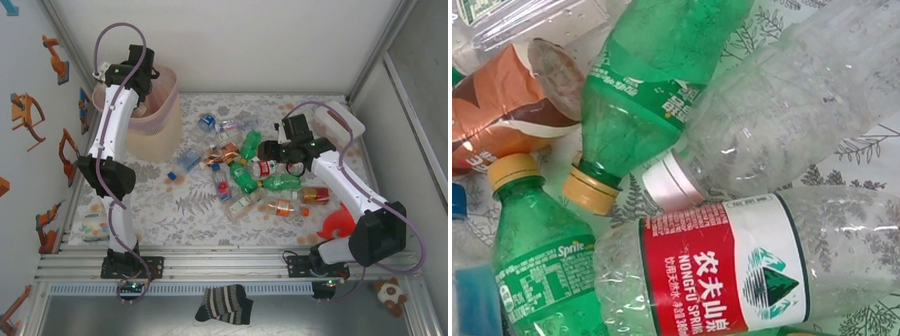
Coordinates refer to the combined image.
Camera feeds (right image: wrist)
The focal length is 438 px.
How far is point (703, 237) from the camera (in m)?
0.188
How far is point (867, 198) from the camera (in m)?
0.193
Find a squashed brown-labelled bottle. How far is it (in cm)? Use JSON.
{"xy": [486, 117], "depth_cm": 24.5}
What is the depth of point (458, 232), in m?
0.270
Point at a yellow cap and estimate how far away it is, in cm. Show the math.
Position in the image: (514, 170)
Endpoints: (488, 177), (534, 161)
Apparent size = √((534 − 488)² + (177 − 161)²) = 49 px
Actual size ≈ 2.8 cm
Distance = focal length × actual size ÷ apparent size = 438 × 2.8 ÷ 49 = 25.0 cm
